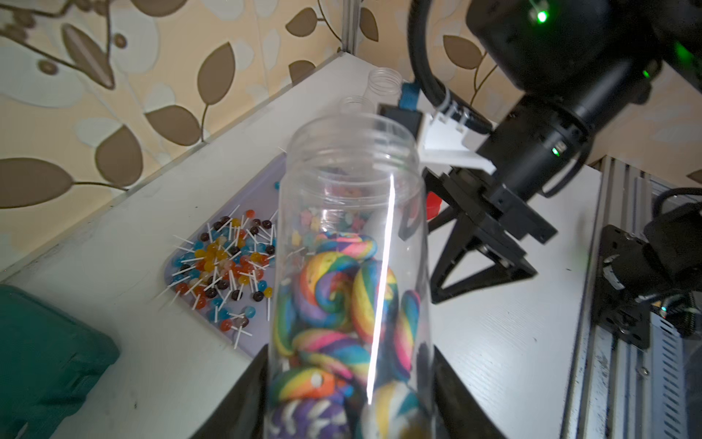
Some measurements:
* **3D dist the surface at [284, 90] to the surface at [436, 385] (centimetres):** 69
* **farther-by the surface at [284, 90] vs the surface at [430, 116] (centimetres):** 45
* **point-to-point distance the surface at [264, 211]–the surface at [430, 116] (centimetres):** 32
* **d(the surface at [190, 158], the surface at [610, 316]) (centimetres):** 75
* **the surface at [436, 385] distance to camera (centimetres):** 7
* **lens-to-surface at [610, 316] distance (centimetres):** 36
